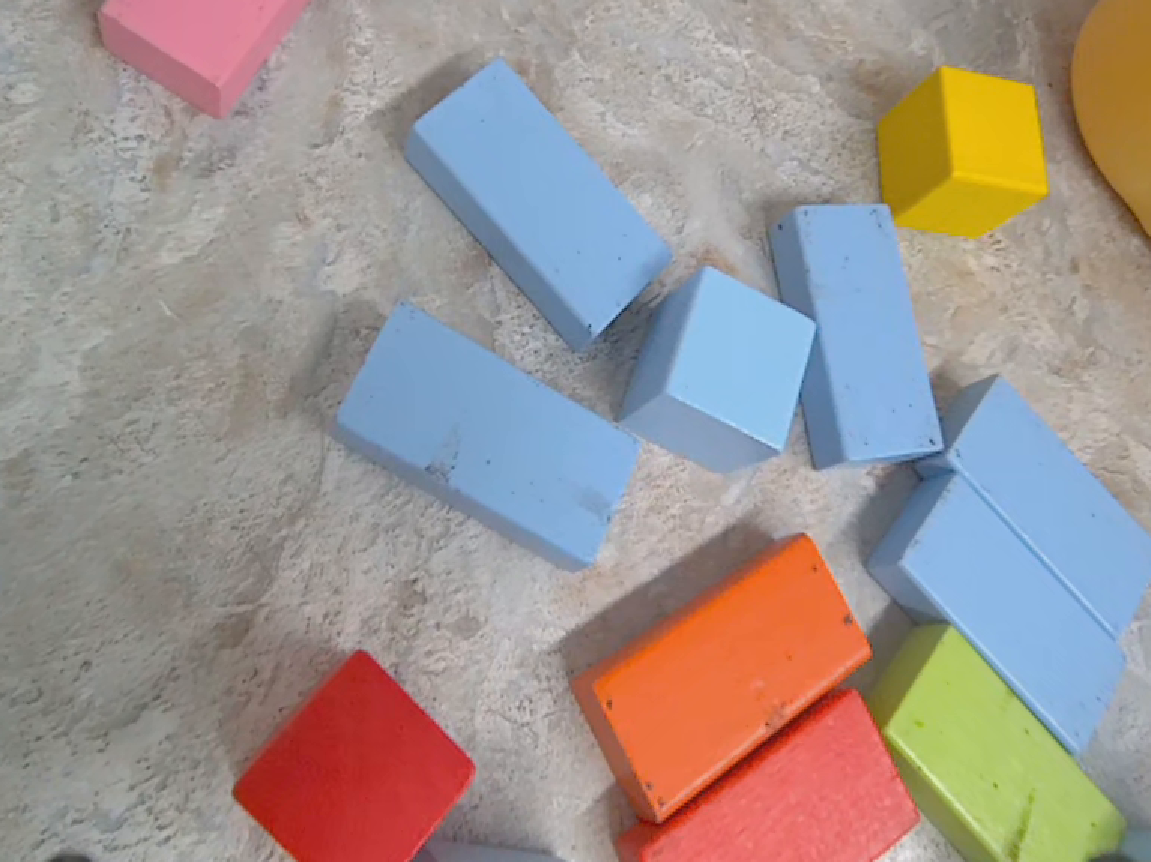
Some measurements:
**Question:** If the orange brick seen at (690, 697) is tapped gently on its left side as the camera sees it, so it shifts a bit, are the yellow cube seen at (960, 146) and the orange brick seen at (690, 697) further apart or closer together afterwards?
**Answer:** Closer together.

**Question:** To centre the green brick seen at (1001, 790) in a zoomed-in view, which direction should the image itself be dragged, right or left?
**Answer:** Left.

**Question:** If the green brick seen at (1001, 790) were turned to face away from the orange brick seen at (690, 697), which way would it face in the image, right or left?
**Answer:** Right.

